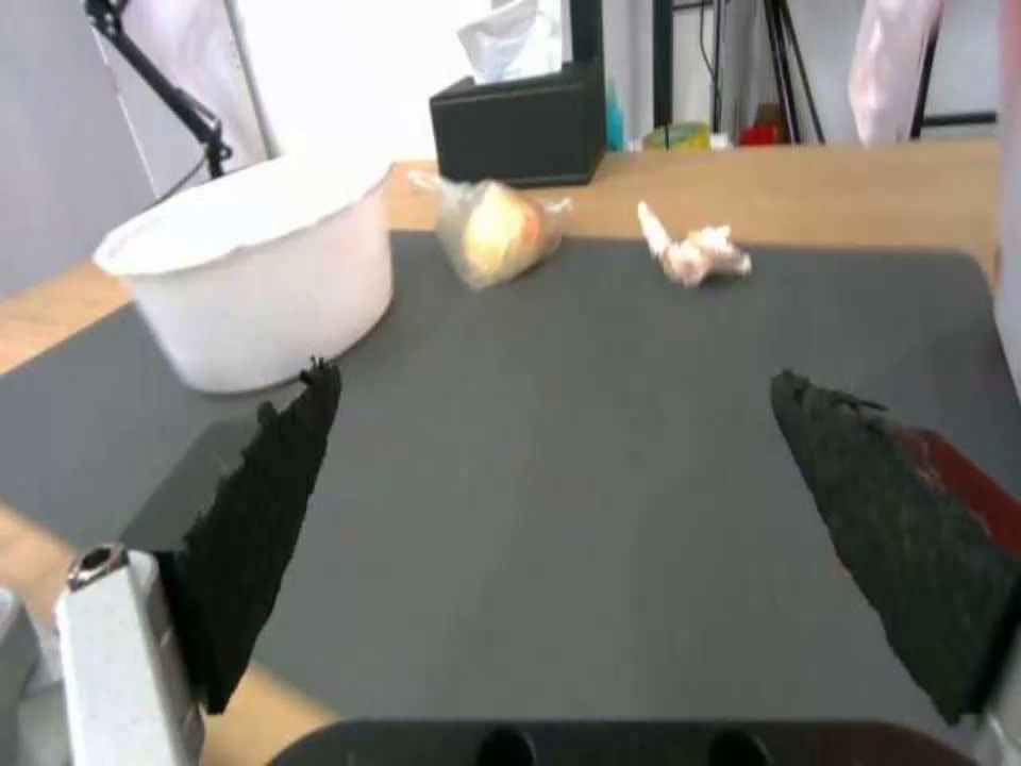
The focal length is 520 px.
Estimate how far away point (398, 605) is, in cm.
25.0
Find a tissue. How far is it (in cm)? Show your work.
Position in the image: (695, 253)
Endpoints: (643, 237), (750, 269)
Apparent size = sqrt((750 - 643)**2 + (269 - 237)**2) = 112 px
Real size ~ 8.5 cm
Depth = focal length * real size / apparent size = 520 * 8.5 / 112 = 39.5 cm
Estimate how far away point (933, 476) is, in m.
0.080
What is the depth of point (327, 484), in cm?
31.5
